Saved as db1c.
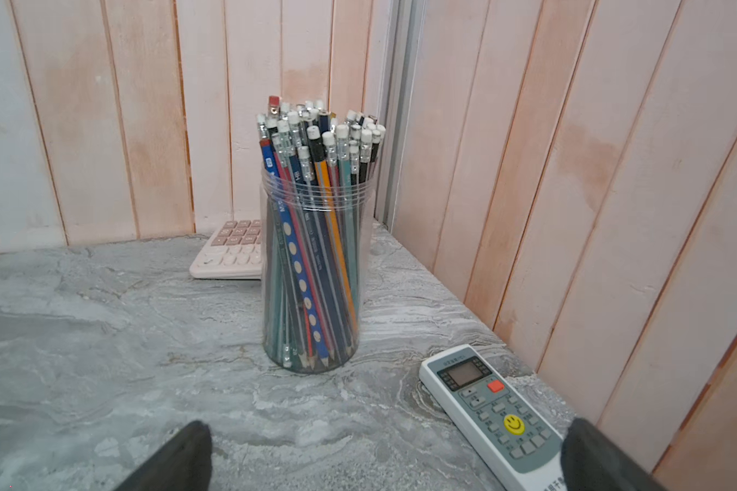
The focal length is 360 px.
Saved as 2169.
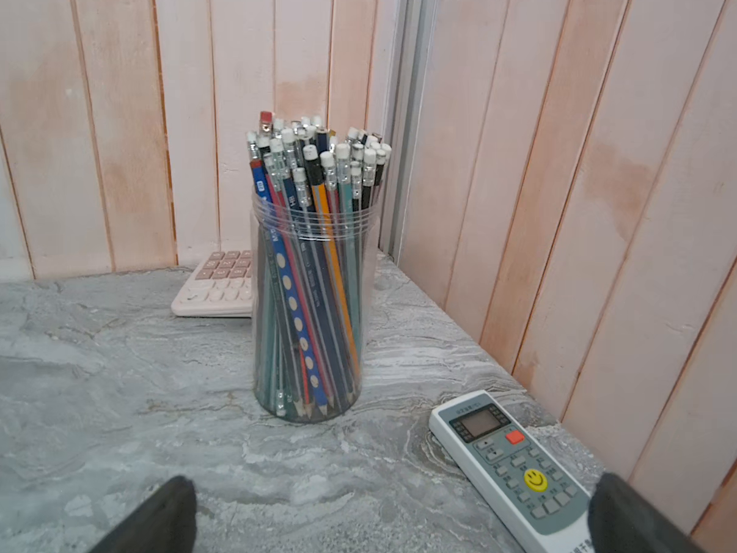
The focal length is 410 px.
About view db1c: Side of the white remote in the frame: right.
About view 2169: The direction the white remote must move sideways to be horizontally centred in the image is left.
